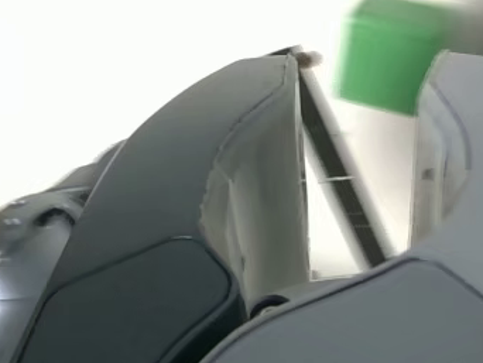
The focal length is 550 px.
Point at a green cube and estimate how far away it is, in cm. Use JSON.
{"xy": [394, 34], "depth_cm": 22.6}
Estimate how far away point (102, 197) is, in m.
0.084
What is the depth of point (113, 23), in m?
0.315
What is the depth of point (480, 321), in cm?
5.7
